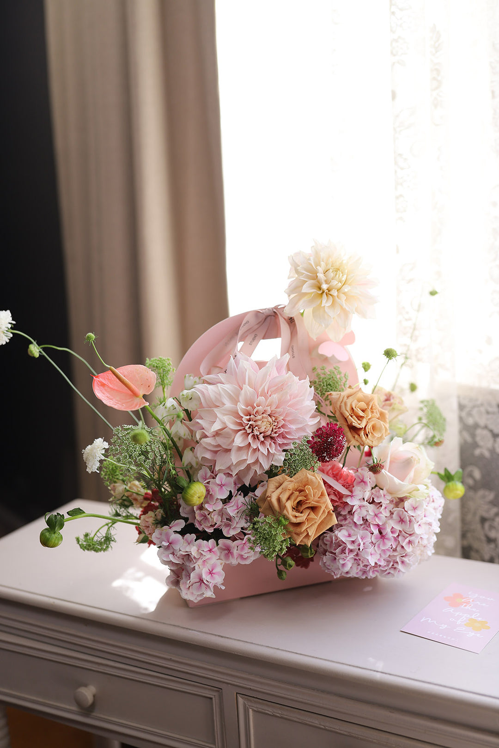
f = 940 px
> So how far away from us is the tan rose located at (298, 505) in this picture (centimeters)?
about 99.2 centimeters
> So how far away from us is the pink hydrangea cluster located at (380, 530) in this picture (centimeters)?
about 104.3 centimeters
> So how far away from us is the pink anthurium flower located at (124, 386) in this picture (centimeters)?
about 102.8 centimeters
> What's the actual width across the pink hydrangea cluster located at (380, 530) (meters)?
about 0.149 meters
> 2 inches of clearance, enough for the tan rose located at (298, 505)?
no
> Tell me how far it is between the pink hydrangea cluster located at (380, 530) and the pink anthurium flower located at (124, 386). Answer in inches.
about 12.8 inches
